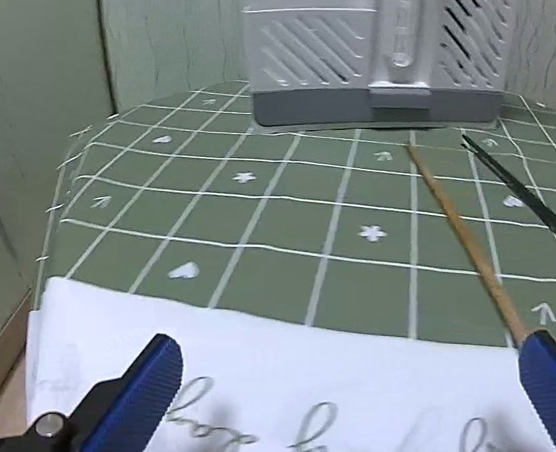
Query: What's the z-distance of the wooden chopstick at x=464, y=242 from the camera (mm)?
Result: 221
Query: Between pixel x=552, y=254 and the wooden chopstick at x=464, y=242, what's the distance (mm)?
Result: 59
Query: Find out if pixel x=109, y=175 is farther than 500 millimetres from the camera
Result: No.
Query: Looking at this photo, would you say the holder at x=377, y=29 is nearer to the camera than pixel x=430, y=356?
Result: No.
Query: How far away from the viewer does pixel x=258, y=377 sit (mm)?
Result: 166
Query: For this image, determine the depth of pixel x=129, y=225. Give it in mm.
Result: 261
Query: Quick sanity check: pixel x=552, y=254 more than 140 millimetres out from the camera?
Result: Yes.
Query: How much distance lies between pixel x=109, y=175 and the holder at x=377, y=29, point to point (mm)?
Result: 248
